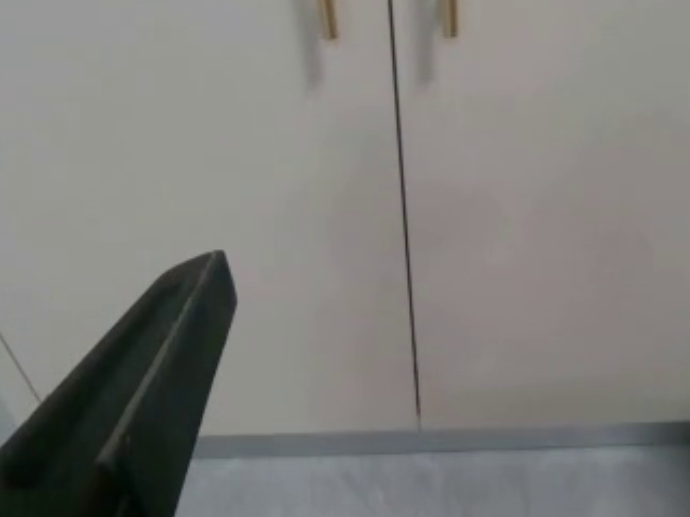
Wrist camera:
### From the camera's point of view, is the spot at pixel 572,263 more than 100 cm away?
no

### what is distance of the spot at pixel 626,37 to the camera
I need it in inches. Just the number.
19.7

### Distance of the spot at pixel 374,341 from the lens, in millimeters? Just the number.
711

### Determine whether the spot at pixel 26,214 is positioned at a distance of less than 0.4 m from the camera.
no

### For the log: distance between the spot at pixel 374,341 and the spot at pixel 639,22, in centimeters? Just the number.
38.1

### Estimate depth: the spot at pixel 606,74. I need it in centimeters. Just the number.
51.8

